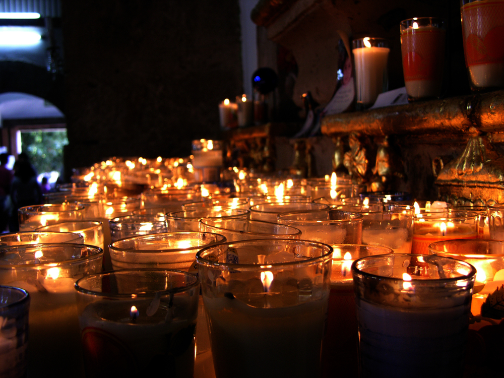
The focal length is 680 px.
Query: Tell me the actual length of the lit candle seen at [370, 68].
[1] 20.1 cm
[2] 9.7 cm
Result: 2
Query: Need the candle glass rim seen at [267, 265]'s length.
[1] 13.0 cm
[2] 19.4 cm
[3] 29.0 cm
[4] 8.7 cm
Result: 4
